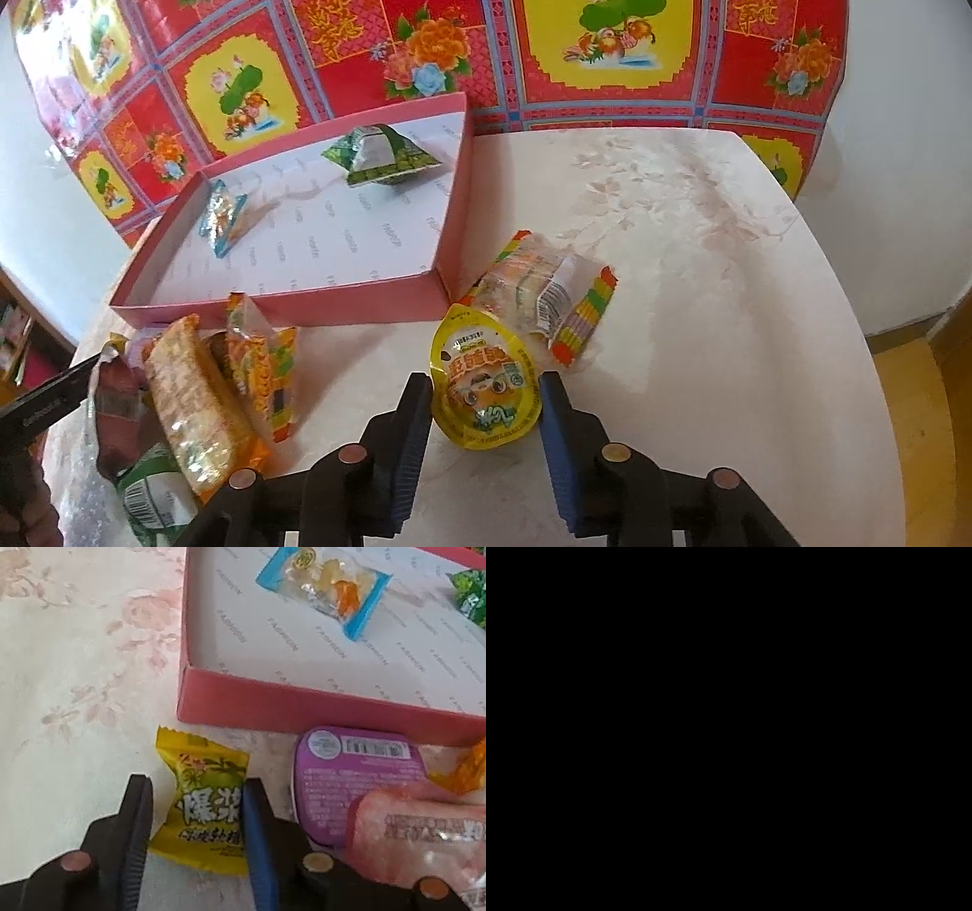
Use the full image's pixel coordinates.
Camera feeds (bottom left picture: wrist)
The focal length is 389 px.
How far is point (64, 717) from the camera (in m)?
0.146
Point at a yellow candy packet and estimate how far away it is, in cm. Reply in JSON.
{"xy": [205, 804], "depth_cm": 11.5}
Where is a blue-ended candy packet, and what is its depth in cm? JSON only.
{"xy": [325, 579], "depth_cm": 20.0}
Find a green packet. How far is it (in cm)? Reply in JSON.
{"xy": [484, 601], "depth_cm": 21.5}
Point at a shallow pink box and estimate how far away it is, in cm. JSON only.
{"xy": [367, 709], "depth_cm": 13.6}
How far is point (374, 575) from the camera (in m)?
0.209
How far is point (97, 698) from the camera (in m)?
0.154
